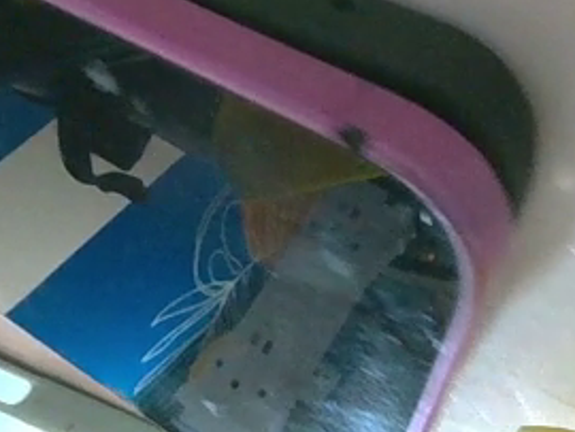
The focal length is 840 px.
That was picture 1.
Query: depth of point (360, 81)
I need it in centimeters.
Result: 7.3 cm, roughly.
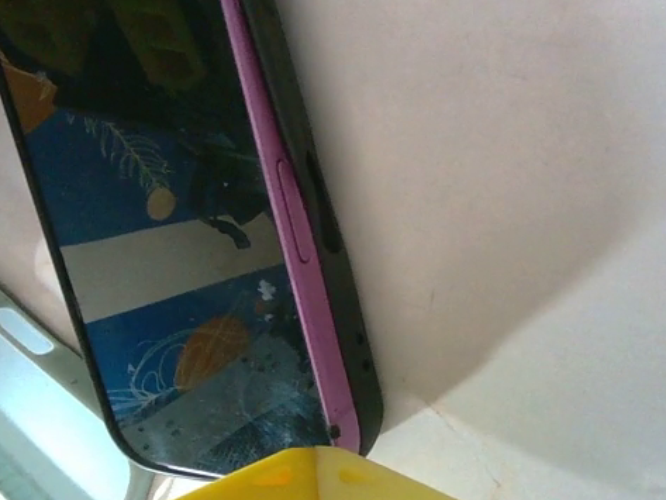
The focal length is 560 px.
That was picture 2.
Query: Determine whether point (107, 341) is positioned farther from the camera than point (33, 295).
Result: nope
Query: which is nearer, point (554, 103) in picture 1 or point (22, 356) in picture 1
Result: Point (554, 103) in picture 1, I think.
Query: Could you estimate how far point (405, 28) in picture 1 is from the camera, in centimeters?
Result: Maybe 7.8 cm.
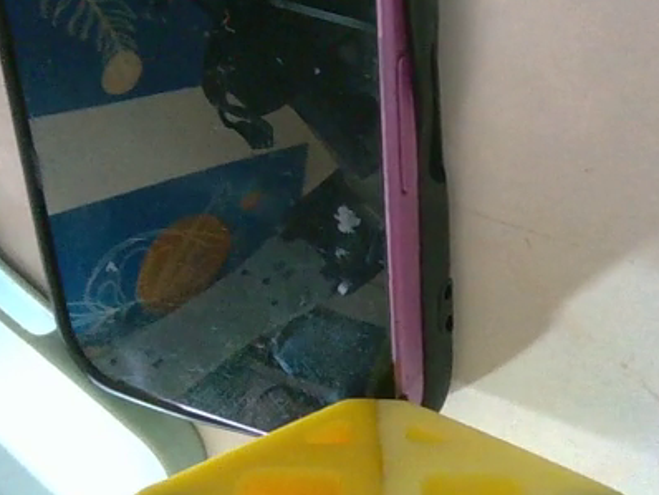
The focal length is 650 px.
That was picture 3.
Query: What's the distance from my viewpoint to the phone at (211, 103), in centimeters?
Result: The phone at (211, 103) sits about 9.2 cm away.
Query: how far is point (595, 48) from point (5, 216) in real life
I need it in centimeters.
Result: roughly 11.0 cm
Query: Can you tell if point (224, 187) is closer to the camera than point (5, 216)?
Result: yep
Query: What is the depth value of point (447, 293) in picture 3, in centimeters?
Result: Point (447, 293) in picture 3 sits about 9.2 cm away.
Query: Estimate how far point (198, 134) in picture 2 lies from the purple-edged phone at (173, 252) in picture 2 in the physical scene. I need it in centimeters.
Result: 2.4 cm
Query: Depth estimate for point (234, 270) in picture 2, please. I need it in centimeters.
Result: Somewhere near 10.1 cm.
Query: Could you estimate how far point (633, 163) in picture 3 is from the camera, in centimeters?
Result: 7.6 cm from the camera.
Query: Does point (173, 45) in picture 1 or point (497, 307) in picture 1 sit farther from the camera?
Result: I think point (497, 307) in picture 1.
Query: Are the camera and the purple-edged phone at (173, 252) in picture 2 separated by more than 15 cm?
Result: nope
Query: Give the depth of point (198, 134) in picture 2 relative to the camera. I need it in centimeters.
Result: 9.7 cm.
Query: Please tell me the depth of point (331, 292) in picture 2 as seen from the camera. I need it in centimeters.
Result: Its depth is about 9.6 cm.
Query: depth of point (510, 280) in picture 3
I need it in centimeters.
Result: Maybe 8.8 cm.
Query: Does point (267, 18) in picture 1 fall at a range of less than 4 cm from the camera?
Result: nope
